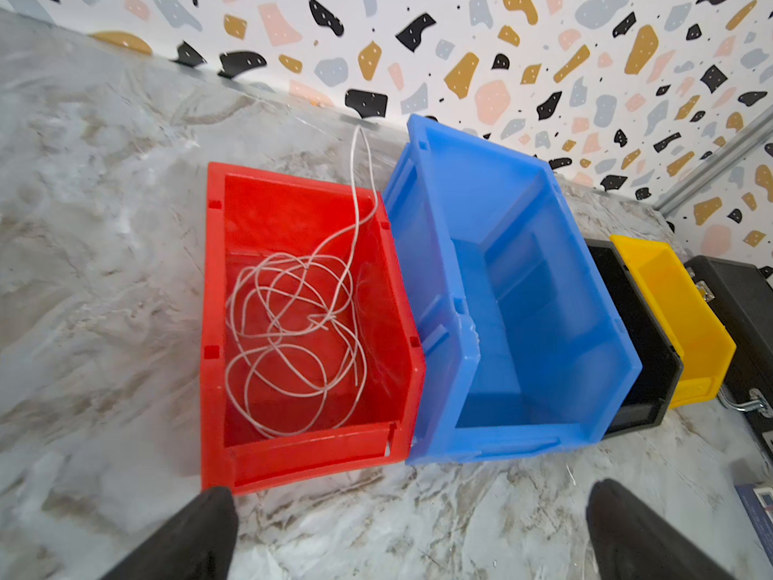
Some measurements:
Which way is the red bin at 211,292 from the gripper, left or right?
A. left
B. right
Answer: A. left
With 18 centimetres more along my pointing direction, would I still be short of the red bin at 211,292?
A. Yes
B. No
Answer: B. No
